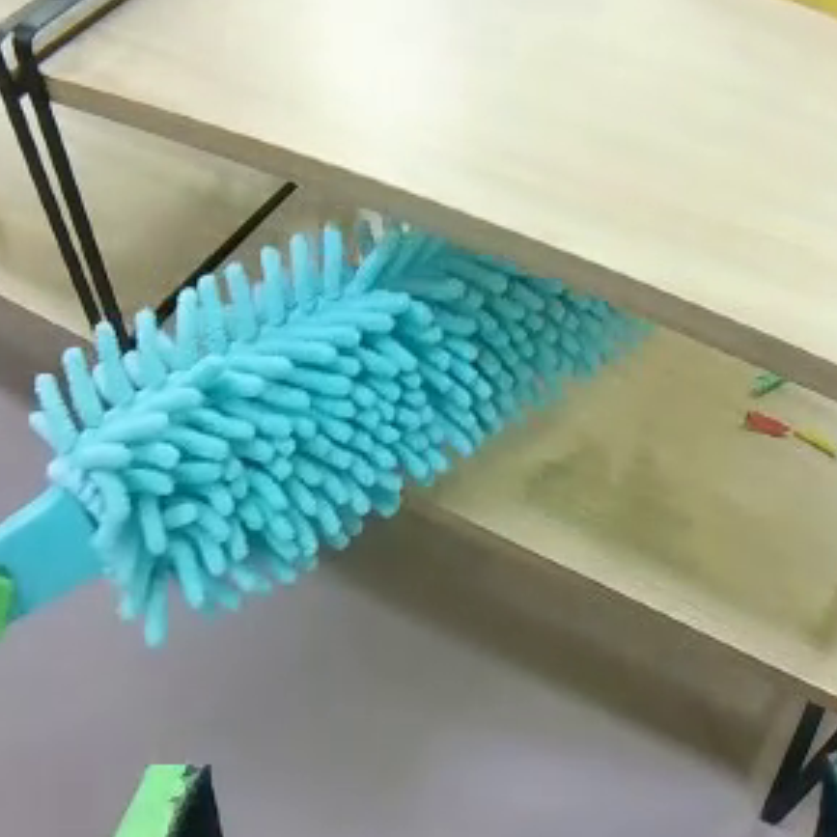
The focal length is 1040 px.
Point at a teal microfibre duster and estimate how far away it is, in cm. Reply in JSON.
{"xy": [227, 450], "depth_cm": 32.9}
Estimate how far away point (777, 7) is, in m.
0.396
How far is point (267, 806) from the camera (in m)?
0.559
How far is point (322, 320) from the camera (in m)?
0.352
